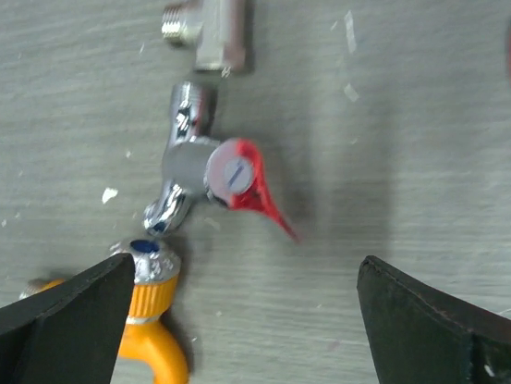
My fingers vs the small silver fitting at (x=202, y=25): how far apart, left to right?
-> 0.018 m left
My fingers vs the orange-yellow faucet at (x=148, y=344): how far apart, left to right?
1. 0.052 m left 2. 0.052 m right
-> 1
Tell me how much farther the gripper must advance to line up with the small silver fitting at (x=202, y=25).
1. 0.094 m 2. 0.148 m 3. 0.060 m 4. 0.233 m
-> 1
